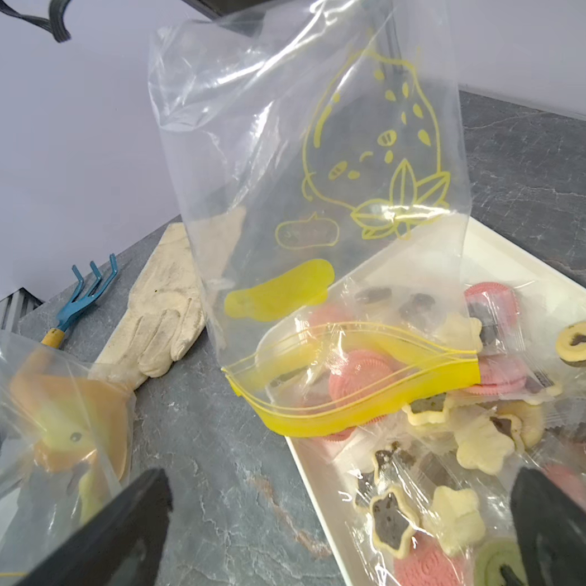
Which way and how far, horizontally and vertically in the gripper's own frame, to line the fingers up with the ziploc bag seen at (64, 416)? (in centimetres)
21.9 cm left, 13.6 cm down.
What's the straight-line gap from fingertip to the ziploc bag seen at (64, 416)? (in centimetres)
30.2 cm.
